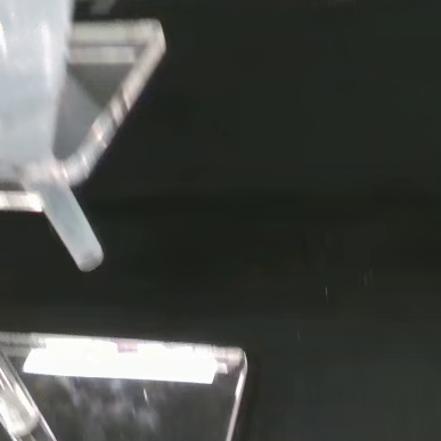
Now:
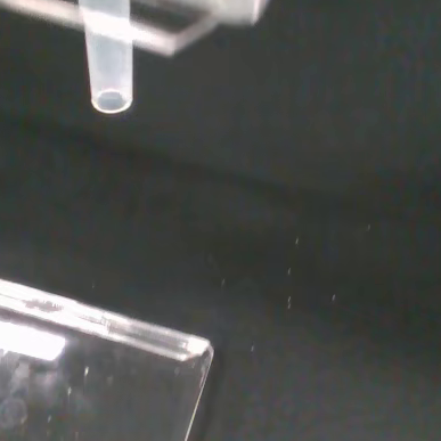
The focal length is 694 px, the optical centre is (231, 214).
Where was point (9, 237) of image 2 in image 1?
[79, 299]
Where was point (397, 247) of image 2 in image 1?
[408, 231]
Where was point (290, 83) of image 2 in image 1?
[302, 104]
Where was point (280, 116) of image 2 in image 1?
[296, 138]
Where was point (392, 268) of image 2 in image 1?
[404, 251]
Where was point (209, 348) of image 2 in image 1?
[243, 355]
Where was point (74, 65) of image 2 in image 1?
[117, 141]
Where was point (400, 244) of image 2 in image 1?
[411, 227]
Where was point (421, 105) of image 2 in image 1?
[428, 90]
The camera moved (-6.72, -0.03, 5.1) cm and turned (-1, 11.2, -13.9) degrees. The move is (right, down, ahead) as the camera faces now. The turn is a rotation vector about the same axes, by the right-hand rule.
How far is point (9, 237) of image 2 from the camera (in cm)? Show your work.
Same point in image 1: (79, 299)
Lens distortion: small
Without the rotation = (79, 299) rotated by (1, -11.2, 13.9) degrees = (-86, 233)
Disparity in x = -86 - 9 = -95 px
Pixels from centre = -86 - 231 = -317 px
Depth = (focal length · move right - pixels from centre · move ahead) / disparity = (694 · (-6.72) - (-317) · 5.1) / (-95) = (-4663.68 - (-1616.7)) / (-95) = -3046.98 / (-95) = 32.1 cm
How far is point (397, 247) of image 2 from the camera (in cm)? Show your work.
Same point in image 1: (408, 231)
Lens distortion: small
Without the rotation = (408, 231) rotated by (1, -11.2, 13.9) degrees = (262, 243)
Disparity in x = 262 - 397 = -135 px
Pixels from centre = 262 - 231 = 31 px
Depth = (focal length · move right - pixels from centre · move ahead) / disparity = (694 · (-6.72) - 31 · 5.1) / (-135) = (-4663.68 - 158.1) / (-135) = -4821.78 / (-135) = 35.7 cm
